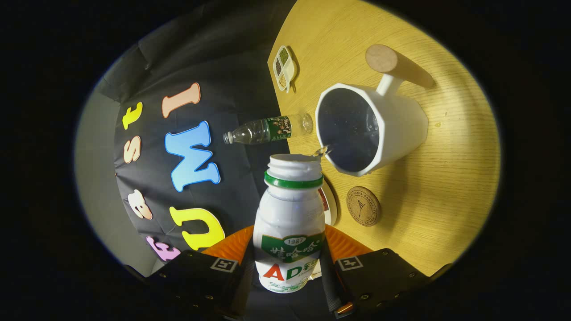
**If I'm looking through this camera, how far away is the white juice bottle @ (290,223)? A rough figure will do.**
0.09 m or so.

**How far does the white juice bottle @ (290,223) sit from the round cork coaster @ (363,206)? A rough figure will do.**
I get 0.20 m.

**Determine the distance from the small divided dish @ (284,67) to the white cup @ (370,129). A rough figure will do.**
It's about 0.38 m.

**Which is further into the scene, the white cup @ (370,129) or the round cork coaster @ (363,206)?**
Probably the round cork coaster.

